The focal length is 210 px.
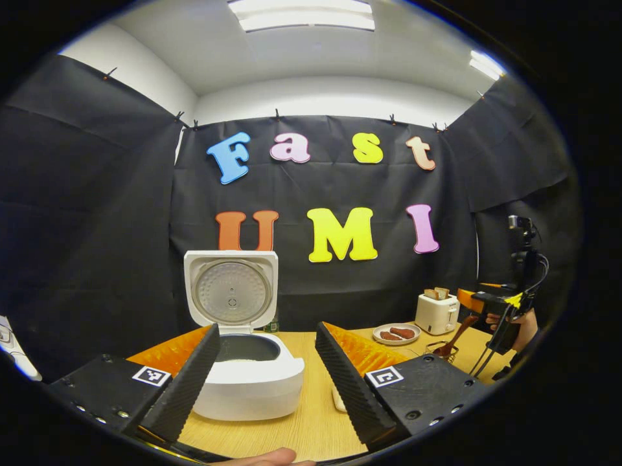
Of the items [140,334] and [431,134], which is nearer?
[140,334]

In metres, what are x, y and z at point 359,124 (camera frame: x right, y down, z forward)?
(0.360, -0.815, 1.186)

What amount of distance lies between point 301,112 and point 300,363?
1.489 m

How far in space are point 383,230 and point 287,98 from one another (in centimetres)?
167.5

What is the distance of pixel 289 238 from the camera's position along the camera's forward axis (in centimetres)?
104.1

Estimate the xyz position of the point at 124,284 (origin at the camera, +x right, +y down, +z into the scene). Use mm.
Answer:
(-788, 257, 592)

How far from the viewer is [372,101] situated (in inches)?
58.89

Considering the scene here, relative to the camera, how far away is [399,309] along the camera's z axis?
0.970 m

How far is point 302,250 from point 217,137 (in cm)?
95.5

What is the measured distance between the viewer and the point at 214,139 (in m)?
1.073

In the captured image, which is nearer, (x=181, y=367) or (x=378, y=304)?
(x=181, y=367)

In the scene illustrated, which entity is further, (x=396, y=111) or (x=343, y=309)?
(x=396, y=111)

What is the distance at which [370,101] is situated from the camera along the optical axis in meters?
1.508

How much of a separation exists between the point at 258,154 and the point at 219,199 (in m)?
0.375

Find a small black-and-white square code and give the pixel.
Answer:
(151, 375)

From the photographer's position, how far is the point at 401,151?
45.92 inches

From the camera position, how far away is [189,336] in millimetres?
106

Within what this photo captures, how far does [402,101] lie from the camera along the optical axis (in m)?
1.475
